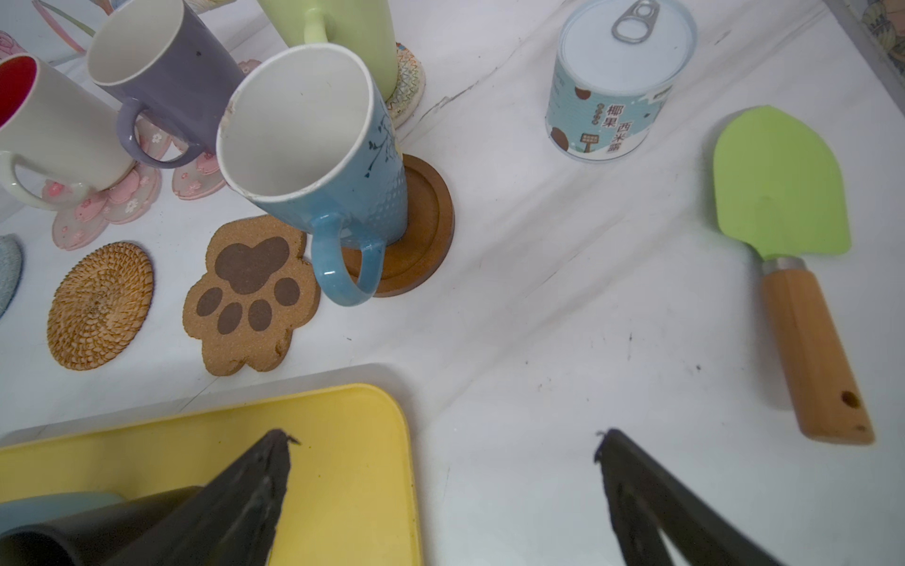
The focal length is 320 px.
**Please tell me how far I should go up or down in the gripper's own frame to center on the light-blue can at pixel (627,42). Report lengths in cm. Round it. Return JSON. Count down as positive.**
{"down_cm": -11}

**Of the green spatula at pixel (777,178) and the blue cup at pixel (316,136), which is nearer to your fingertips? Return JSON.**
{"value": "blue cup"}

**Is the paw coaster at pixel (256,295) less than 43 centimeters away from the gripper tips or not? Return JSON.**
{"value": true}

